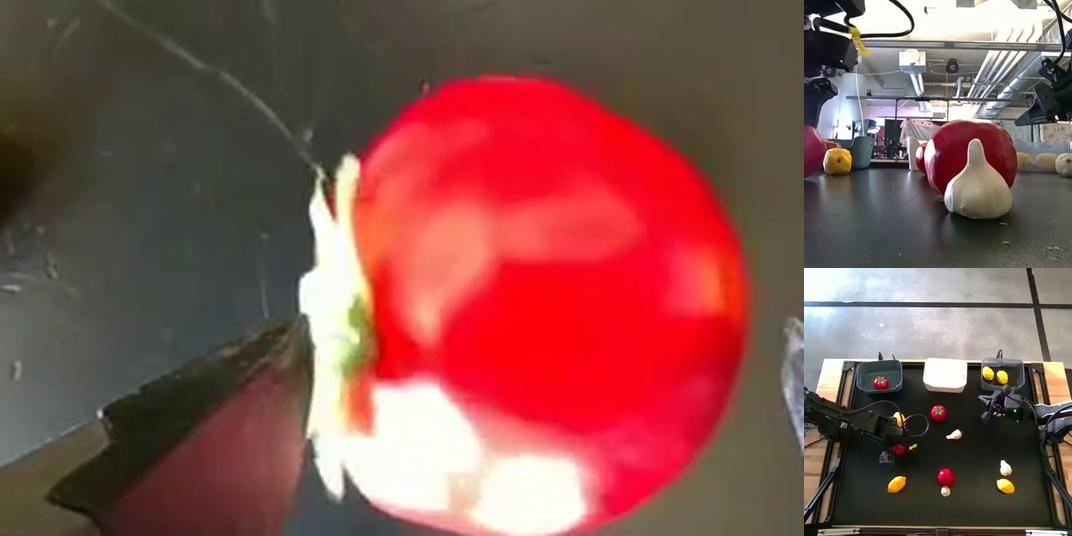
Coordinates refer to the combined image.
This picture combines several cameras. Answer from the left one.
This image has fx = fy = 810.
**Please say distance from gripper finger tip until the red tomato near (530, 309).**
0.9 cm.

